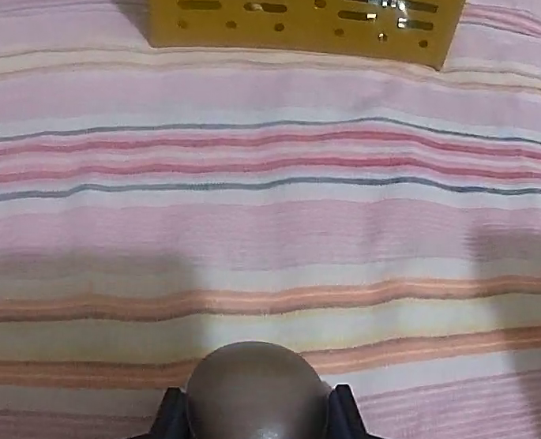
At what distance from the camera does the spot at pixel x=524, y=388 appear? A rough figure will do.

about 13 cm

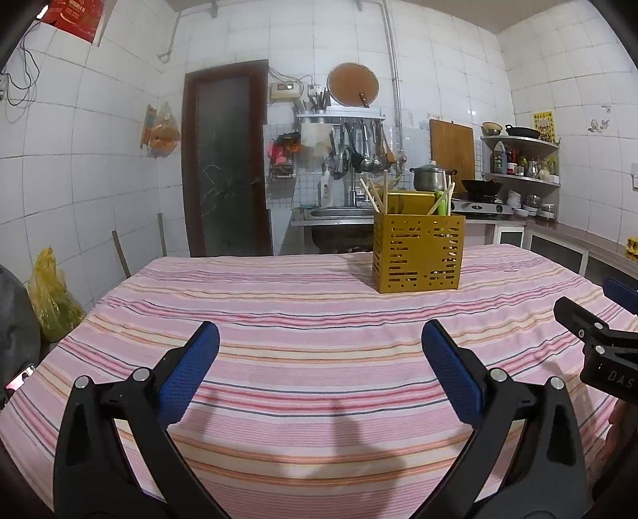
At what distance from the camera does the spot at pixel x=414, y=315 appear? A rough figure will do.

about 31 cm

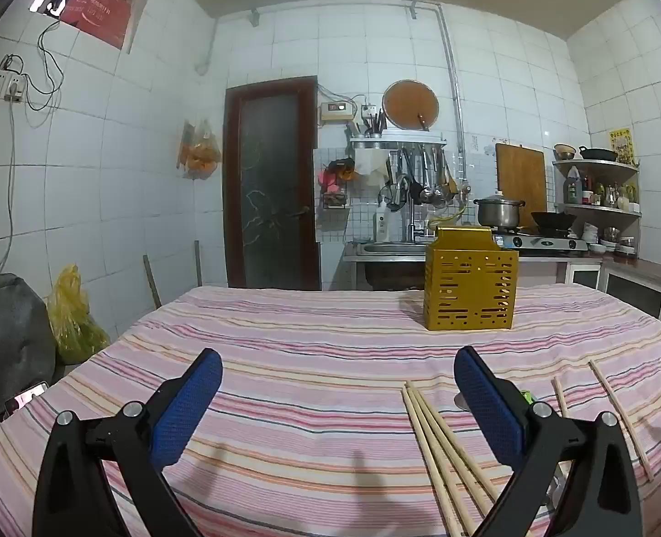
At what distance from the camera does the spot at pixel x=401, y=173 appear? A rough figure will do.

about 159 cm

